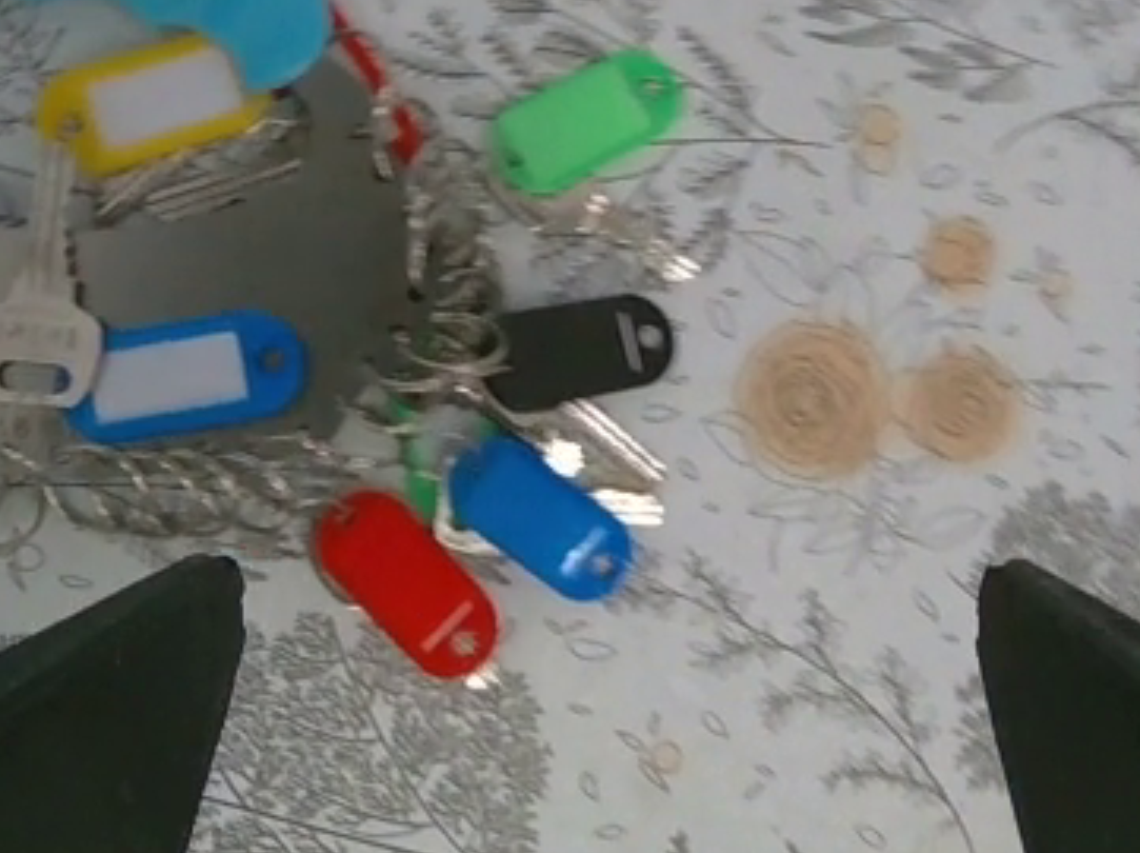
If image x increased to the left instead, would the x of the yellow-headed key near [165, 99] minus the x of the red-headed key near [377, 551] be negative or positive? positive
To pass between the red-headed key near [377, 551] and the yellow-headed key near [165, 99] without going around either, which side of the yellow-headed key near [165, 99] should the fingers skim past, left or right? right
Counting pixel rows from the top of the image, which of the yellow-headed key near [165, 99] or the red-headed key near [377, 551] has the higher row index? the red-headed key
